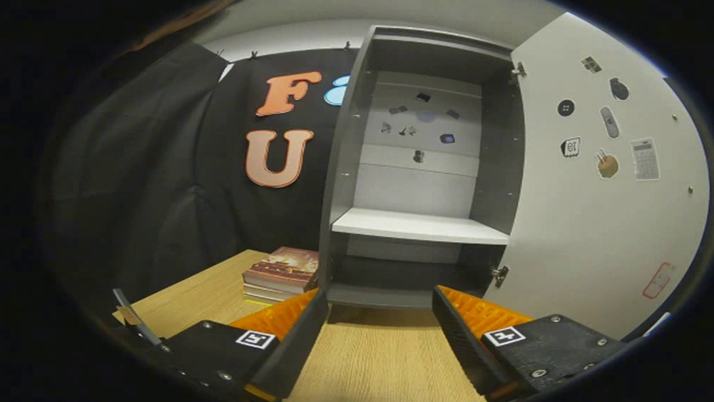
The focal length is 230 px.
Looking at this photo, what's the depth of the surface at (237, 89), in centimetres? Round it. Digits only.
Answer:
94
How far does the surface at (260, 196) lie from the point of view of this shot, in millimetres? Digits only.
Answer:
950
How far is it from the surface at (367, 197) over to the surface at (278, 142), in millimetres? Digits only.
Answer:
508
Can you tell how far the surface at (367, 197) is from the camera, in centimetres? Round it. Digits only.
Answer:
74
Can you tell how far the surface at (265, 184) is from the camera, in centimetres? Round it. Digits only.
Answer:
94
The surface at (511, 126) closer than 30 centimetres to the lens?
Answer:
no
